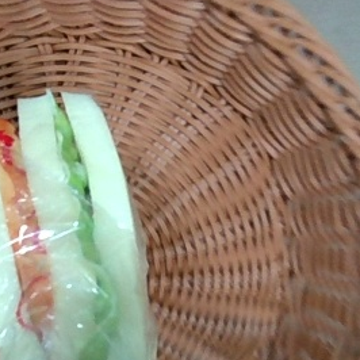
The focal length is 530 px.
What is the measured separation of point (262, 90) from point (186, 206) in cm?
6.4

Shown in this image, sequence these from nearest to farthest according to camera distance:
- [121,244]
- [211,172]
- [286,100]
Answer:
[121,244], [286,100], [211,172]

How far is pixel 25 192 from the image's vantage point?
0.135 meters

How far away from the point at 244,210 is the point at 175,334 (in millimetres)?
71

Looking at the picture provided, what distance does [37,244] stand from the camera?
0.129m

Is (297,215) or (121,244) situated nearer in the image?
(121,244)

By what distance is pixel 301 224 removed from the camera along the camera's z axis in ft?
0.818

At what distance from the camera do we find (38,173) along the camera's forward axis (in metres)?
0.137

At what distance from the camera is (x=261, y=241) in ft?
0.841

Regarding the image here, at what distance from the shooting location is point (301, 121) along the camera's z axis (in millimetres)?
220

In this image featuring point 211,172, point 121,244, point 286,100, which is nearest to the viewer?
point 121,244

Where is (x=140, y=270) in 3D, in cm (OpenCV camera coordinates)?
(-1.0, 2.2, 12.6)

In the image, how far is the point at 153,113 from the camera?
241 mm

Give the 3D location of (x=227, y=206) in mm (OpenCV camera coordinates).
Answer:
(22, 13, 250)

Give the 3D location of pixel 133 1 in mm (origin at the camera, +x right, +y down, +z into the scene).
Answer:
(-19, -71, 211)

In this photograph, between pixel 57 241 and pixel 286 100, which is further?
pixel 286 100

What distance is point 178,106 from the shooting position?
24.1cm

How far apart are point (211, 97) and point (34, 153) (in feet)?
0.391

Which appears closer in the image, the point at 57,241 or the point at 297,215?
the point at 57,241

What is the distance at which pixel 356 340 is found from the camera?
23.0cm

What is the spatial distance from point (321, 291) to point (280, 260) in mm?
25

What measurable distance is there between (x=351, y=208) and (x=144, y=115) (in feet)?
0.323

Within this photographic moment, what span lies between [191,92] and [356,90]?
72 mm
